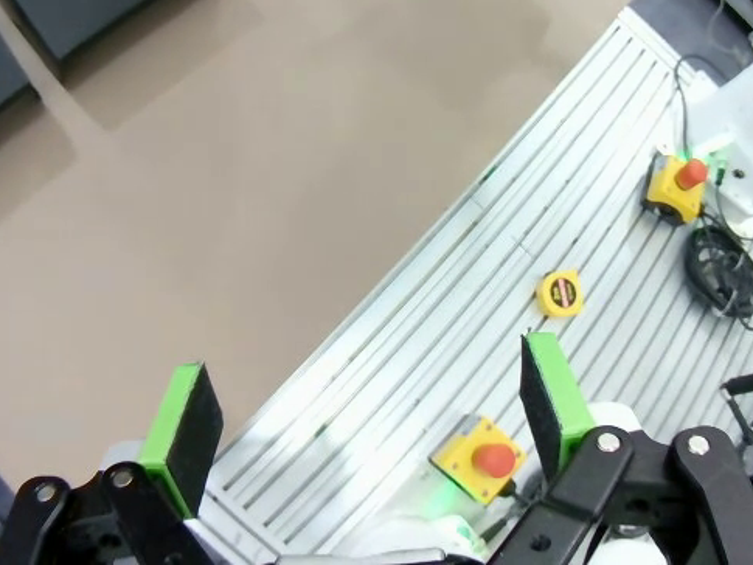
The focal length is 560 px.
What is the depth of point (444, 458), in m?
0.565
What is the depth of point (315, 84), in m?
0.583
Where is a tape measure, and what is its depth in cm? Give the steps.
Pixel: (559, 294)
Edge pixels: (559, 270), (559, 317)
Size in the image = 317 − 270 = 47 px
True size ≈ 6.0 cm
Depth = focal length × true size / size in the image = 560 × 6.0 / 47 = 71.5 cm
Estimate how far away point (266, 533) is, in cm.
54.6
